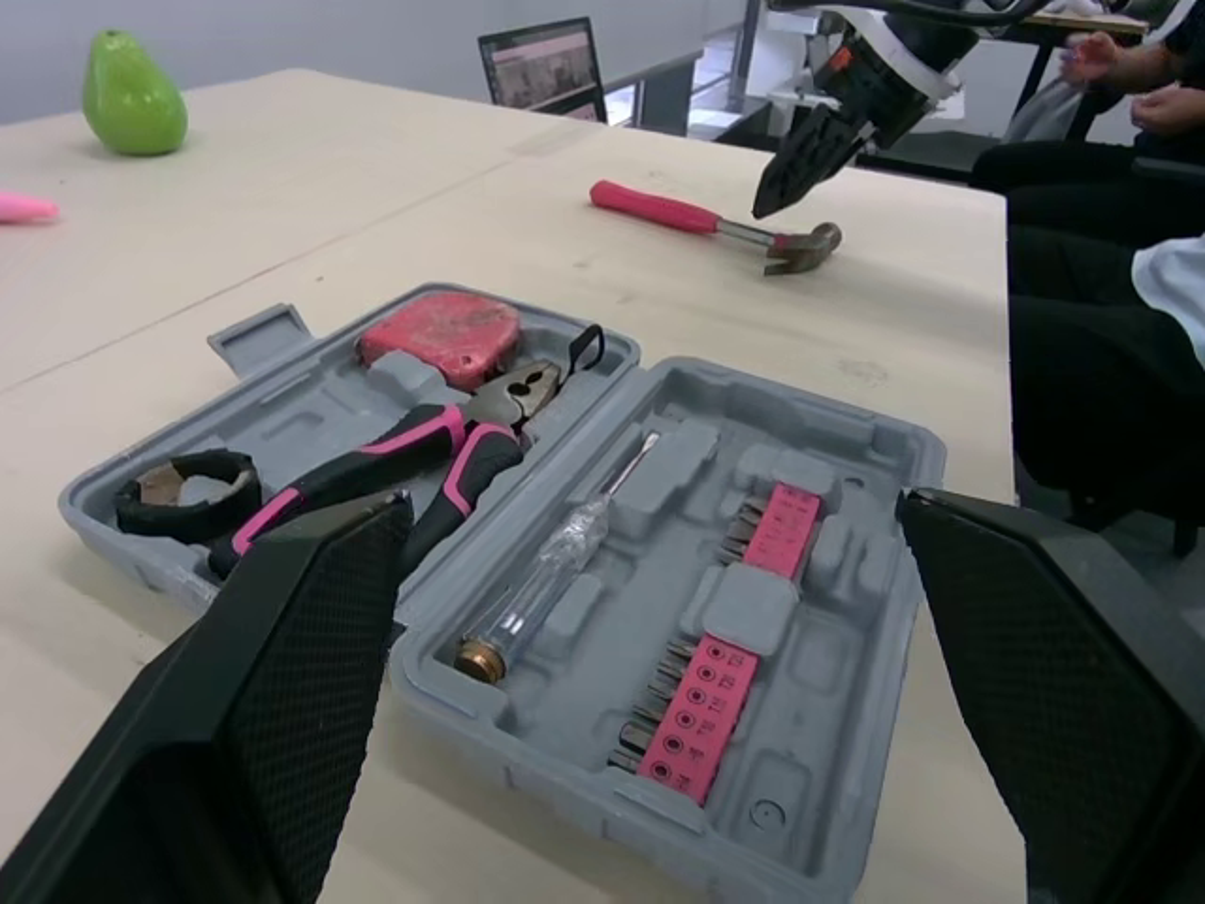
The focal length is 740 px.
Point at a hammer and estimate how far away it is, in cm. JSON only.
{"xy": [787, 253], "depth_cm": 46.2}
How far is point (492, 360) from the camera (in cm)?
31.3
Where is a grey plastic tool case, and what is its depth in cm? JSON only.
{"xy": [780, 833], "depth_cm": 16.8}
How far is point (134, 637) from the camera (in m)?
0.209
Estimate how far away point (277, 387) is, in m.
0.284
